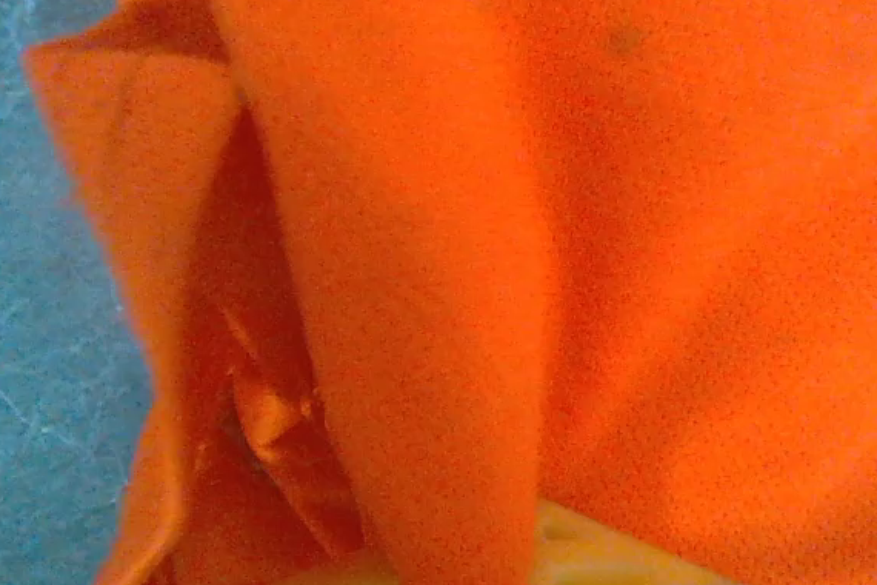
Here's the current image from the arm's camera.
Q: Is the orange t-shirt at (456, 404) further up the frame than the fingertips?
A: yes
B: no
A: A
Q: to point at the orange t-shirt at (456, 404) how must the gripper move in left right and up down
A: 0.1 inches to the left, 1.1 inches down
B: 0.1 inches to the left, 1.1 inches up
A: B
